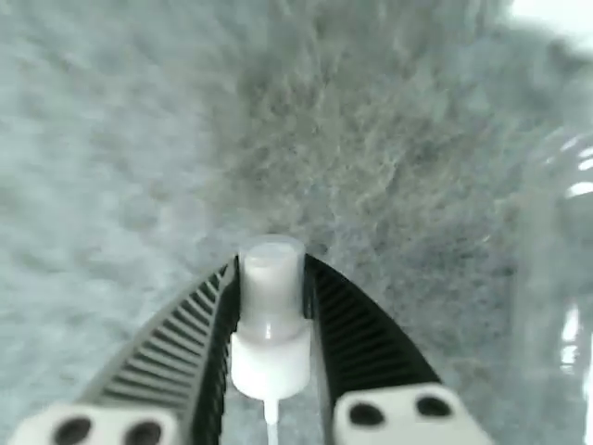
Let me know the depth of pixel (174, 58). approx. 0.123 meters
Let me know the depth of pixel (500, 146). approx. 0.129 meters
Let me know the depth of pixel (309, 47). approx. 0.121 meters
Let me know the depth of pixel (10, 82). approx. 0.126 meters
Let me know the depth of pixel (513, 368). approx. 0.153 meters
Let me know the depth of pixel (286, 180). approx. 0.133 meters
